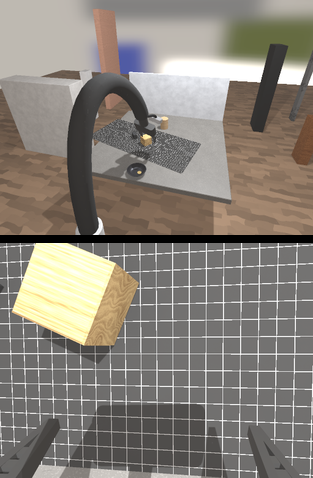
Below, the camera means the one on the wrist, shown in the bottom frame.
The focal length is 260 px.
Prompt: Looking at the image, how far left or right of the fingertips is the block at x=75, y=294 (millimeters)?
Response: It's 48 mm left.

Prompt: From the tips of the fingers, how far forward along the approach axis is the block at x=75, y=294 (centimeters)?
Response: About 6.2 cm along the axis.

